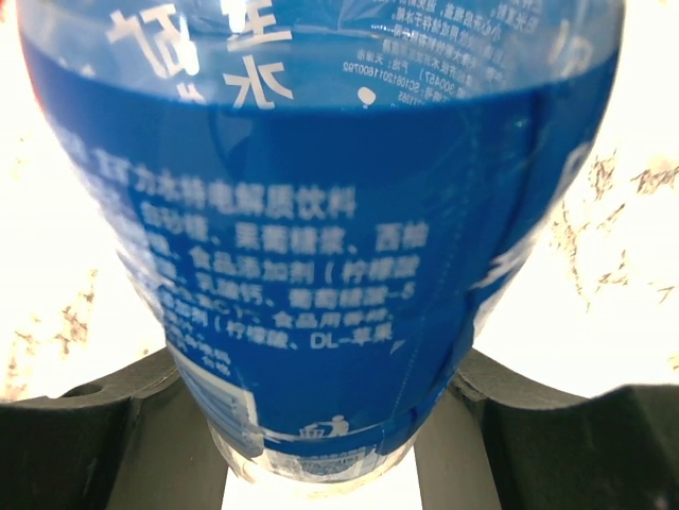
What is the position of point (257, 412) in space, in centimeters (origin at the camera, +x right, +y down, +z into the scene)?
(-1.5, 2.6, 7.1)

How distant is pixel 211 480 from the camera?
108 millimetres

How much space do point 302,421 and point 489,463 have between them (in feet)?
0.104

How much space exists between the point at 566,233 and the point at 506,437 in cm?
21.9

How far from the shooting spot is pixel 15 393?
0.888 feet

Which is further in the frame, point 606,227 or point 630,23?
point 630,23

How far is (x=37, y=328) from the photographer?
284 mm

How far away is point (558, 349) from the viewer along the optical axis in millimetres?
226

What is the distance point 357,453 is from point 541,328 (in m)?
0.185

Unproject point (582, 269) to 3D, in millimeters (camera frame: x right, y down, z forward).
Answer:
(138, 5, 237)

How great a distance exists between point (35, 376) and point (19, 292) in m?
0.065

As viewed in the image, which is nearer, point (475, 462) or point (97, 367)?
point (475, 462)

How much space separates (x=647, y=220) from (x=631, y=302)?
51mm

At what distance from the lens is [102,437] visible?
0.059m

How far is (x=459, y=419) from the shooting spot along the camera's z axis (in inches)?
3.14

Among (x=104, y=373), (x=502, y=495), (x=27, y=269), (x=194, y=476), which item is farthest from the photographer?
(x=27, y=269)

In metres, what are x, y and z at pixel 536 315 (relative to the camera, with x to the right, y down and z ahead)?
(0.110, 0.031, 0.234)

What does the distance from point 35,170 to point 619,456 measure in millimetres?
409

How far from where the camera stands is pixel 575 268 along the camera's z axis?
0.238 metres

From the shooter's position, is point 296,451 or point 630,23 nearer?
point 296,451

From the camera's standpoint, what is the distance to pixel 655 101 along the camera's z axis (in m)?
0.262

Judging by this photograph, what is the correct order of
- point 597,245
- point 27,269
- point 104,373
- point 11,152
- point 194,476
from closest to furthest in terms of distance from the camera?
point 194,476
point 597,245
point 104,373
point 27,269
point 11,152

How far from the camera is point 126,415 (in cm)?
6.5
